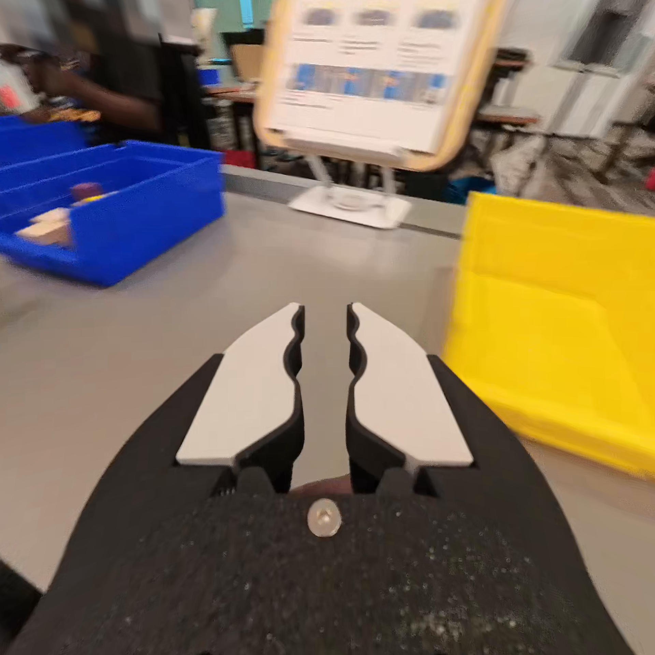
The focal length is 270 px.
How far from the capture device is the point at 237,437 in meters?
0.067

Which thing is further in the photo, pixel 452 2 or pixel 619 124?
pixel 619 124

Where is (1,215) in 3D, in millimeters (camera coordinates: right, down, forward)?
(-452, -156, 382)

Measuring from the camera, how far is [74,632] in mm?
38

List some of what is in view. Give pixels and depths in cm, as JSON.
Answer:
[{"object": "yellow box", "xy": [553, 340], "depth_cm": 31.4}]

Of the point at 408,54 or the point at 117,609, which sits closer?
the point at 117,609

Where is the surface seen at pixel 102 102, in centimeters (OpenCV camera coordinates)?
(-81.7, -81.9, 99.9)

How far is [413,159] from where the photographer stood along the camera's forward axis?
41.6 centimetres

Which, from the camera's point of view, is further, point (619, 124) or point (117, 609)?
point (619, 124)

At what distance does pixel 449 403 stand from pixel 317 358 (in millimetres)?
214

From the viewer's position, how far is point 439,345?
0.304m

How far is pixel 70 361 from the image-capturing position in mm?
272

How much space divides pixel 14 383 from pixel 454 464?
370 millimetres

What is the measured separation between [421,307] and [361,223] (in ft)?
0.835

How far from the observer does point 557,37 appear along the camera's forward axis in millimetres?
4154

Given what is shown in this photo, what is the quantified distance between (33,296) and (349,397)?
459 millimetres

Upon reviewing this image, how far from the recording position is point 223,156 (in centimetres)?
235.9

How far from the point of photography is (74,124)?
0.789 meters
